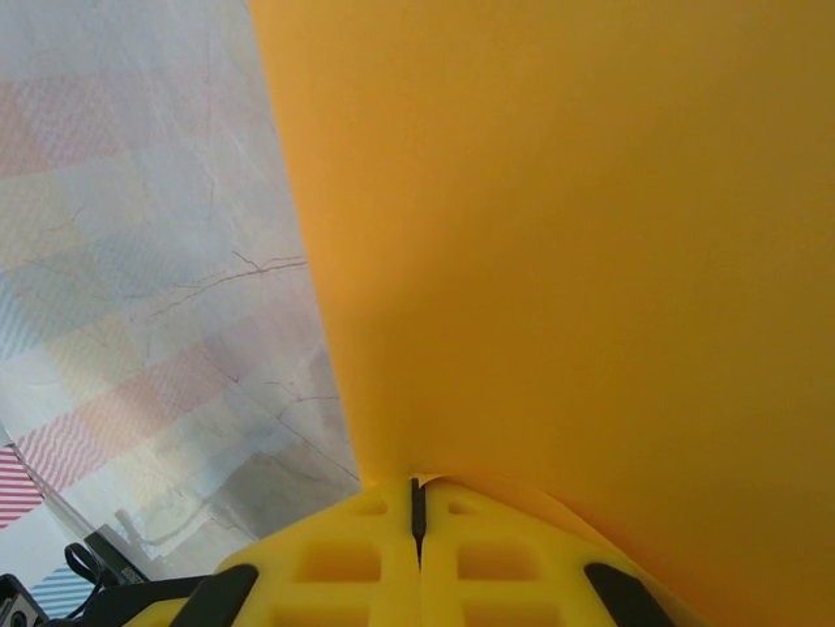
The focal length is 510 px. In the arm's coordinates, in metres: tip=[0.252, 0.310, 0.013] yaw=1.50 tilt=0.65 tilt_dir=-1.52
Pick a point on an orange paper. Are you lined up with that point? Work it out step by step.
Orange paper: at (587, 261)
Spot straight below the gripper: (427, 500)
Offset right in the picture ≈ 0.022 m
Offset up in the picture ≈ 0.054 m
Picture right, in the arm's axes = (cos(yaw), sin(yaw)) = (cos(1.50), sin(1.50)) = (0.071, 0.997)
Picture up, in the arm's axes = (-sin(yaw), cos(yaw)) = (-0.997, 0.071)
Move = offset right × picture right + offset up × picture up = 0.022 × (0.071, 0.997) + 0.054 × (-0.997, 0.071) = (-0.052, 0.026) m
New position = tip + move = (0.252, 0.310) + (-0.052, 0.026) = (0.200, 0.336) m
Distance to move = √((-0.052)² + 0.026²) = 0.058 m
Lined up (within 0.02 m)? 0.058 ≥ 0.02, so no
